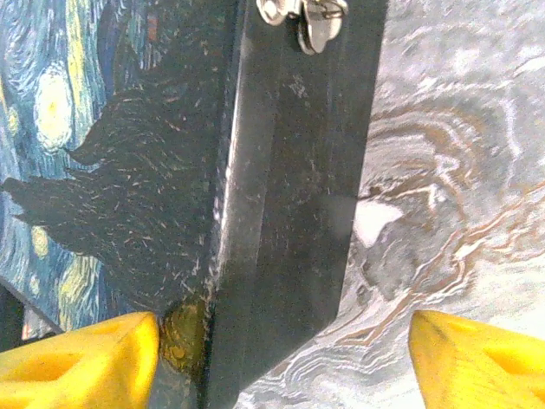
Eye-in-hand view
Judge whether the small silver clasp at x=304, y=16 lies more than 2 in away from the camera. True or false?

True.

Is the camera closer to the surface at x=509, y=206 than to the surface at x=204, y=119? True or false?

False.

How far apart are the surface at x=204, y=119 and the small silver clasp at x=304, y=16 in real space, point to point?

1.4 in.

Taking depth into account, what's the distance between the surface at x=150, y=272 and the surface at x=332, y=78?

3.0 in.

What's the z-distance of the surface at x=150, y=272 from the camera?

3.6 in.

The surface at x=186, y=107 is how far from the camera?

3.1 in.

